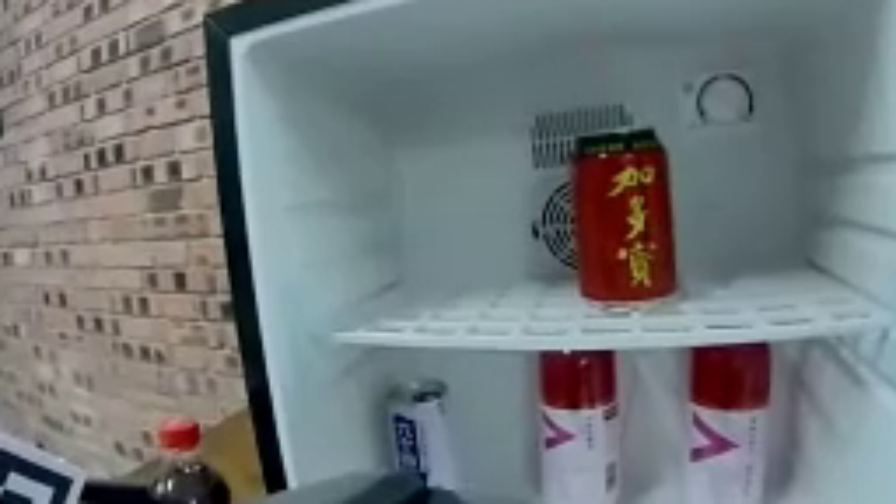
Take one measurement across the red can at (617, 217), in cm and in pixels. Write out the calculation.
Physical size ≈ 6.0 cm
Edge pixels: (575, 221), (669, 214)
Size in the image = √((669 - 575)² + (221 - 214)²) = 94 px
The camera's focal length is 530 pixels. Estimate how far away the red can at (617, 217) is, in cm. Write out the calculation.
Depth = focal length · physical size / size in the image = 530 · 6.0 / 94 = 33.8 cm
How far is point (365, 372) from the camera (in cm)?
39.5
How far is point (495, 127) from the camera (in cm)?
46.9
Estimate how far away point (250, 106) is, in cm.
31.7
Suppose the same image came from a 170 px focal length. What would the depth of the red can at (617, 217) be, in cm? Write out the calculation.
Depth = focal length · physical size / size in the image = 170 · 6.0 / 94 = 10.9 cm
